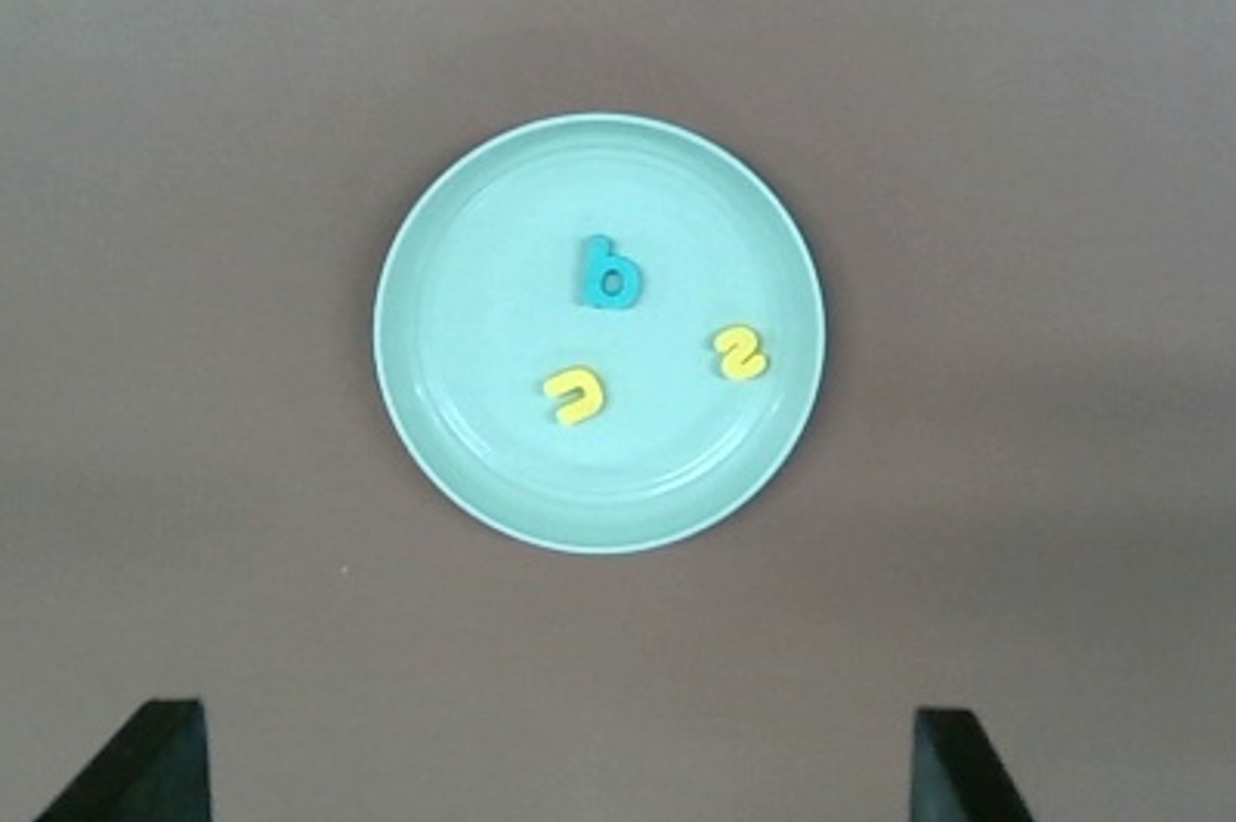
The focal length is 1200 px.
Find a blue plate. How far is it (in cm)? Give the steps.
Position in the image: (570, 217)
Edges: (375, 333), (823, 333)
Apparent size = 823 - 375 = 448 px
True size ≈ 19.9 cm
Distance = focal length · true size / apparent size = 1200 · 19.9 / 448 = 53.3 cm
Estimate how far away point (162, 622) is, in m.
0.58
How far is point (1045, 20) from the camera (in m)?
0.53
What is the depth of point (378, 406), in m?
0.56
